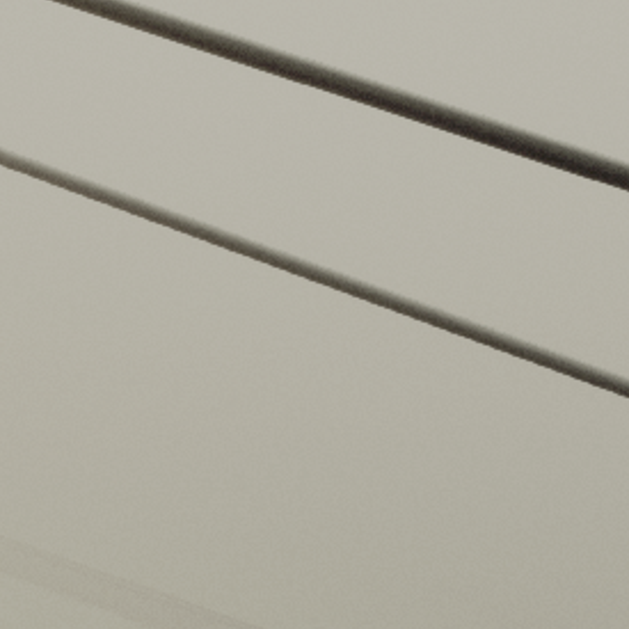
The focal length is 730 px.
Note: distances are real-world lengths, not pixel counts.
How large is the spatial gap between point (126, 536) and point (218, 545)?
15206 mm

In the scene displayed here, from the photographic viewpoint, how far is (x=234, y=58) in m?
1.95

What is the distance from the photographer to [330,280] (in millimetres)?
3142

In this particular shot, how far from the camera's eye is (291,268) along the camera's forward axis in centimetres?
317

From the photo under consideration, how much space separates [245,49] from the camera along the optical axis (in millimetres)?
1925

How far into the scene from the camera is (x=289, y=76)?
1932 millimetres
